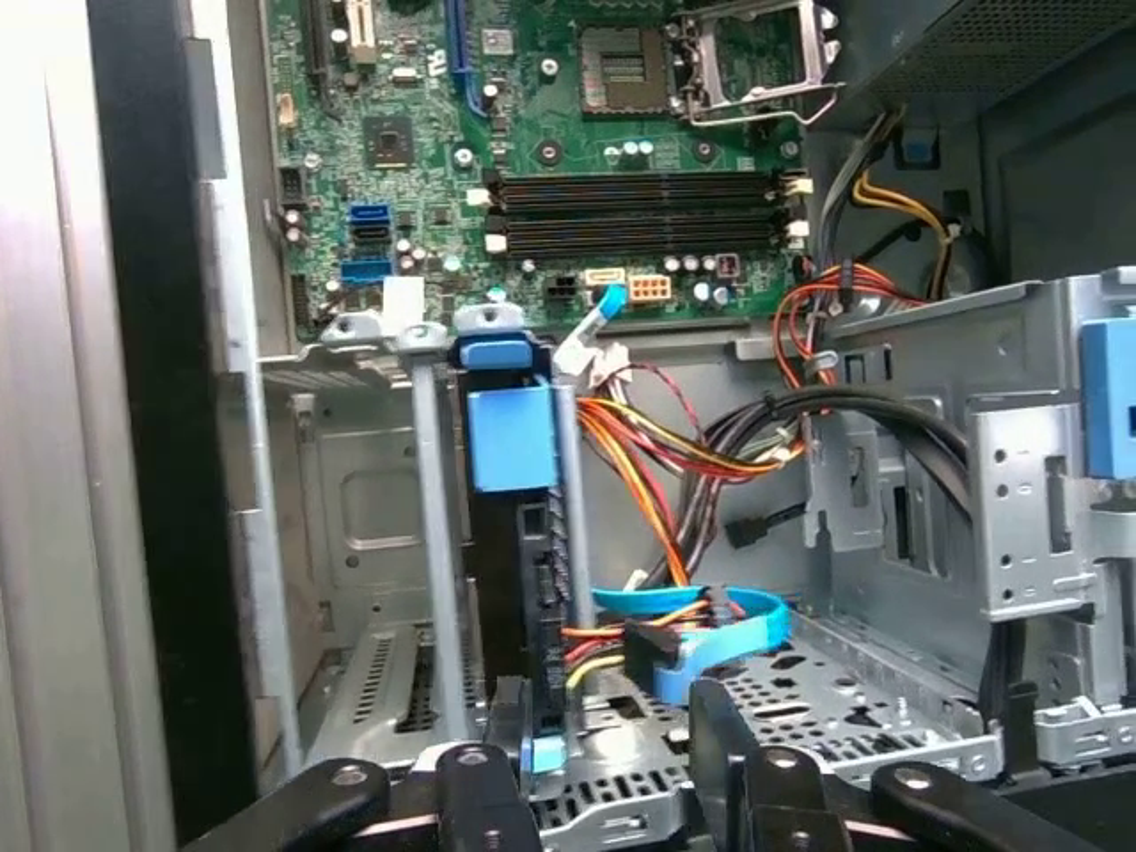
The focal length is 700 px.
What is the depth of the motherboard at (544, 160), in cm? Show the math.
Real size ≈ 23.8 cm
Edge pixels: (280, 170), (800, 152)
Size in pixels = √((800 − 280)² + (170 − 152)²) = 520 px
Distance = focal length × real size / size in pixels = 700 × 23.8 / 520 = 32.0 cm
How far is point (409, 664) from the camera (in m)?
0.271
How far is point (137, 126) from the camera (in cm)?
15.0
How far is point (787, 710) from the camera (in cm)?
24.6
